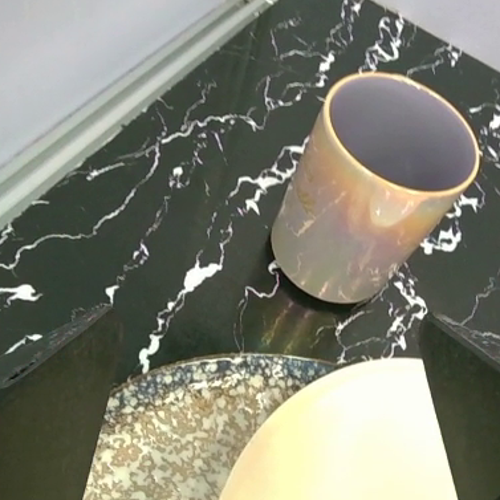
If the arm jogs its gripper a bit to the left in the camera image, does that move it toward or away from the mauve cup?
Away from.
To spot the pale cream plate seen at (x=344, y=467) near the end of an edge-to-edge sweep of the photo, should the sweep begin at the left or right edge?
Left.
